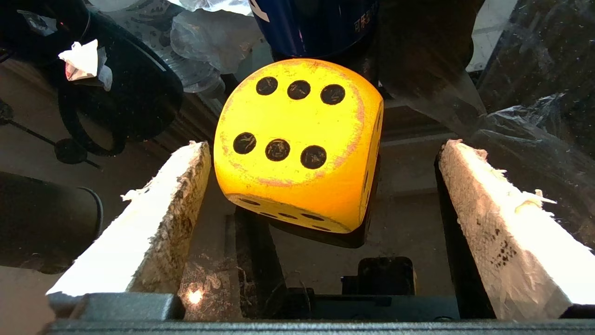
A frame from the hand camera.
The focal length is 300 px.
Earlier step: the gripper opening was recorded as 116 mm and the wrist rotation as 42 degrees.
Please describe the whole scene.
A large yellow die with black dots rests on a dark, glossy surface between two pale, worn gripper pads. Behind it stand a dark blue cylindrical object and some clear, crinkled plastic. Dark objects, including a black one with what appears to be a handle, are visible on the left.
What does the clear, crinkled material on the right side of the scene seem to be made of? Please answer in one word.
Plastic
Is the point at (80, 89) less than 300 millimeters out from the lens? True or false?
True
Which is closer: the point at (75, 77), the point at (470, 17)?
The point at (470, 17)
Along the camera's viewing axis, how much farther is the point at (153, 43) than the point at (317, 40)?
Approx. 69 millimeters
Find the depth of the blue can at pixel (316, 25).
Approx. 143 millimeters
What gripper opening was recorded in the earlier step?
The recorded gripper opening was 116 mm.
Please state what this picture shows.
The picture shows a yellow die with black dots positioned between the two jaws of a gripper, with a dark blue cylindrical object and clear plastic behind it.
